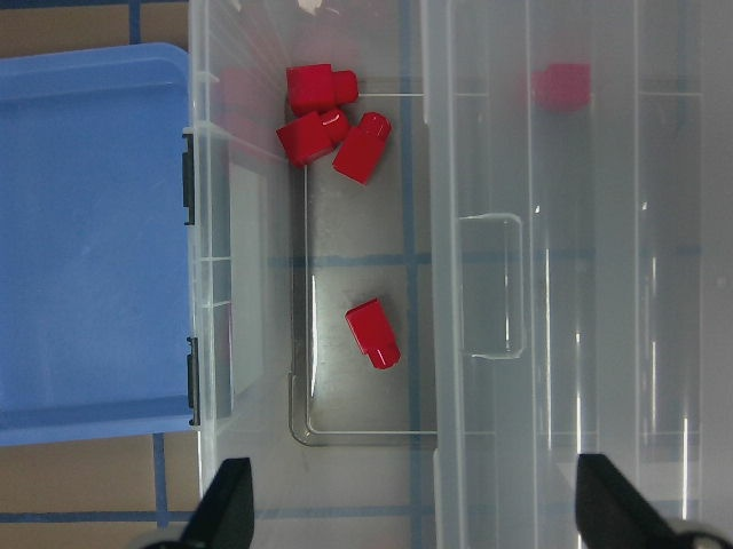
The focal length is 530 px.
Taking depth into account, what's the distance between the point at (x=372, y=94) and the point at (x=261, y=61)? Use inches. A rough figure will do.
4 inches
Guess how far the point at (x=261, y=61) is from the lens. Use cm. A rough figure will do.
39 centimetres
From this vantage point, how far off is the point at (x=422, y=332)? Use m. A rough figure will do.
0.48 metres
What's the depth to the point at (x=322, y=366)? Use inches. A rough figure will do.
19 inches
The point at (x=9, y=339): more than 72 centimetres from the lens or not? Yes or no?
No
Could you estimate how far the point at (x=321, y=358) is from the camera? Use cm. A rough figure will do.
48 centimetres
